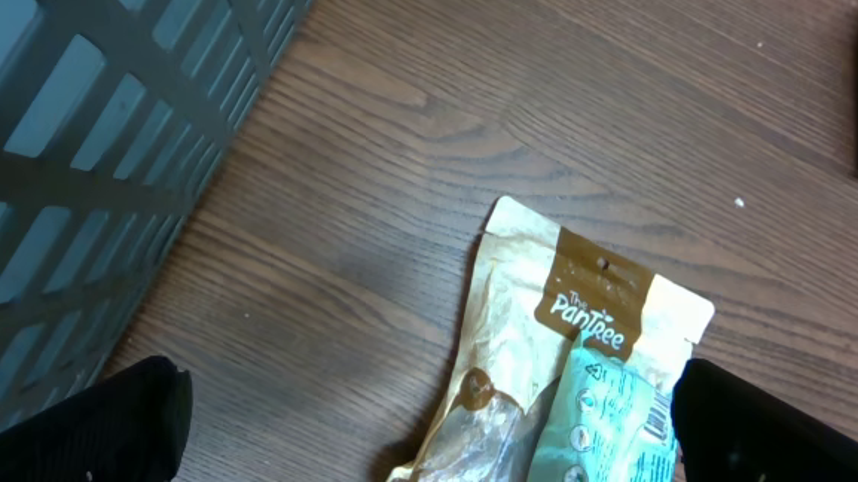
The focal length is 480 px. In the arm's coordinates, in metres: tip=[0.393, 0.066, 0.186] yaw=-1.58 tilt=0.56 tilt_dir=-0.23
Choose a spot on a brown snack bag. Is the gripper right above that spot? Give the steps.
Brown snack bag: pixel (556, 289)
Going straight down, the gripper lands at: (370, 300)
Gap right in the image ~ 0.107 m
Gap up in the image ~ 0.008 m
Image right, in the arm's axes = (cos(yaw), sin(yaw)) = (cos(-1.58), sin(-1.58)) = (-0.009, -1.000)
Image up, in the arm's axes = (-sin(yaw), cos(yaw)) = (1.000, -0.009)
Move = gap right * image right + gap up * image up = 0.107 * (-0.009, -1.000) + 0.008 * (1.000, -0.009) = (0.007, -0.107) m
Target = tip + move = (0.393, 0.066) + (0.007, -0.107) = (0.400, -0.041) m
Distance to move = sqrt(0.007**2 + (-0.107)**2) = 0.107 m
Lined up (within 0.02 m)? 0.107 >= 0.02, so no
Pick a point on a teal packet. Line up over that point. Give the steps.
Teal packet: pixel (607, 439)
Going straight down, the gripper lands at: (370, 300)
Gap right in the image ~ 0.122 m
Gap up in the image ~ -0.068 m
Image right, in the arm's axes = (cos(yaw), sin(yaw)) = (cos(-1.58), sin(-1.58)) = (-0.009, -1.000)
Image up, in the arm's axes = (-sin(yaw), cos(yaw)) = (1.000, -0.009)
Move = gap right * image right + gap up * image up = 0.122 * (-0.009, -1.000) + (-0.068) * (1.000, -0.009) = (-0.069, -0.121) m
Target = tip + move = (0.393, 0.066) + (-0.069, -0.121) = (0.324, -0.055) m
Distance to move = sqrt((-0.069)**2 + (-0.121)**2) = 0.139 m
Lined up before the move (within 0.02 m)? 0.139 >= 0.02, so no
